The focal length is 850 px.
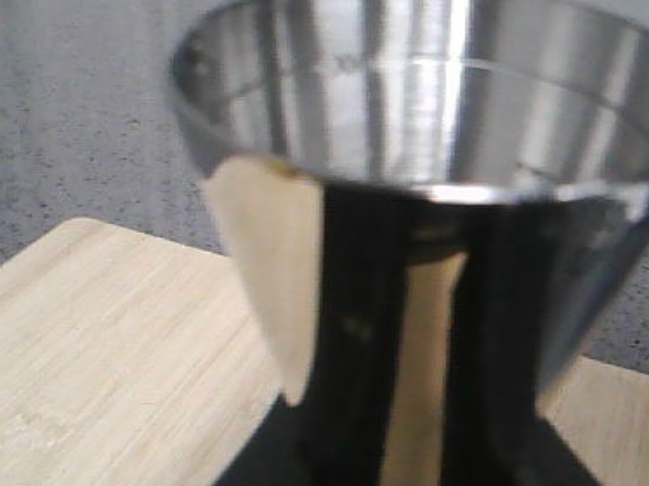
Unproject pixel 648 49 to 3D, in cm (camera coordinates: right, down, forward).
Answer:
(4.0, -2.4, 10.2)

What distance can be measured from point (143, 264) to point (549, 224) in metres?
0.291

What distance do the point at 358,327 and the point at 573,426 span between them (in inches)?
8.79

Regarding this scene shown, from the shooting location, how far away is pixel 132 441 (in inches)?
10.39

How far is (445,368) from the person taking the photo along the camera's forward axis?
7.0 cm

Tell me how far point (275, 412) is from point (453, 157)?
4.6cm

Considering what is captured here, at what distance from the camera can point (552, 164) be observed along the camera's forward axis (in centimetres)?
11.2

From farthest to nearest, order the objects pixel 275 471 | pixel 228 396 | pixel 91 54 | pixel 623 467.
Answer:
1. pixel 91 54
2. pixel 228 396
3. pixel 623 467
4. pixel 275 471

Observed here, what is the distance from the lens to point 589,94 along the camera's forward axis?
108mm

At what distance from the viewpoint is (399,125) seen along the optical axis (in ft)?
0.384

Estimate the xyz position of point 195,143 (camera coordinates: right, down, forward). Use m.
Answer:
(-0.012, -0.009, 0.078)

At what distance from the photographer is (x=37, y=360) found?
29.4 cm

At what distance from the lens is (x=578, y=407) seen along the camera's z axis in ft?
0.918

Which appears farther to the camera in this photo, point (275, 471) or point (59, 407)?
point (59, 407)

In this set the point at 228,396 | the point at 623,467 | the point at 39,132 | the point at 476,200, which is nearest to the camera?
the point at 476,200

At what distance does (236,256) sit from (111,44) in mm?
543

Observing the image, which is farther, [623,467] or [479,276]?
[623,467]

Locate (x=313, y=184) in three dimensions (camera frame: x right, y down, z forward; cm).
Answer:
(-0.1, -0.4, 6.2)

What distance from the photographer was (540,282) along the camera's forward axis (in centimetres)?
6.5

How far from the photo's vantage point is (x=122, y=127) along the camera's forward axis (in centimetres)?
48.1

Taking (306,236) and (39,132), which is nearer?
(306,236)

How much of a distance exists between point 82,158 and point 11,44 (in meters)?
0.176

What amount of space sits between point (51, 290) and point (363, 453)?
0.869 ft
